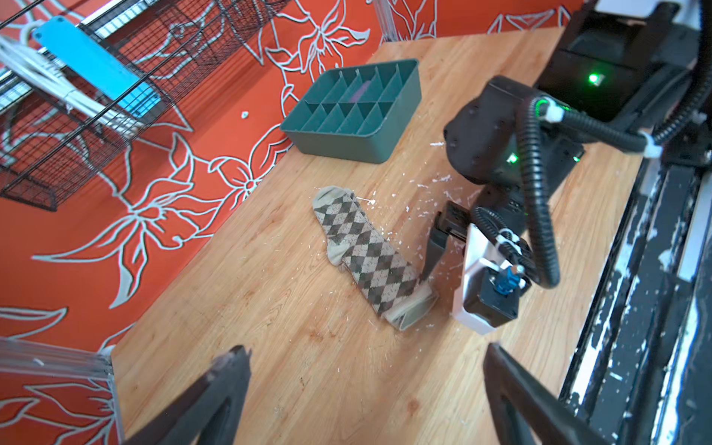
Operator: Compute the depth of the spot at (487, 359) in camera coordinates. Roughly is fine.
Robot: 4 in
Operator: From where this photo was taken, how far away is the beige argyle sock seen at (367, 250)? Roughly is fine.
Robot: 17 in
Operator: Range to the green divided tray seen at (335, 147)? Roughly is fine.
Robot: 23 in
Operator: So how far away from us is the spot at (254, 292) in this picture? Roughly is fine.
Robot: 20 in
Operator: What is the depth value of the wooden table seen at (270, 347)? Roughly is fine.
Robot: 17 in
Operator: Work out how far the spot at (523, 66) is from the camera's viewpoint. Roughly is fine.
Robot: 20 in
